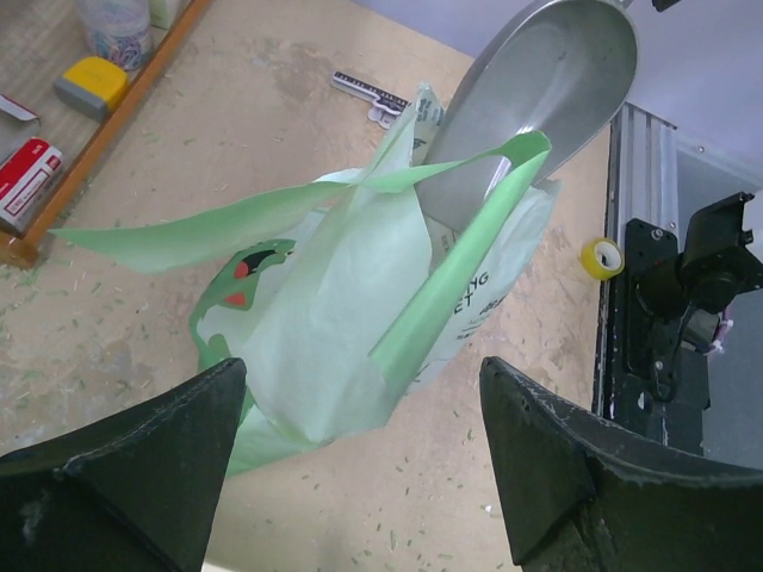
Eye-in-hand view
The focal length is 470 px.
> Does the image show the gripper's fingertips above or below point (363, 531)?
Above.
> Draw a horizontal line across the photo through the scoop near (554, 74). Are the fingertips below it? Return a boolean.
True.
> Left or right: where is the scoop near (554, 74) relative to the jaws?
Right.
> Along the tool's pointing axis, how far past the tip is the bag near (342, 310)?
Approx. 3.5 cm.
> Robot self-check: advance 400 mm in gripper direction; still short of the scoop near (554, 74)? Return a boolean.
False
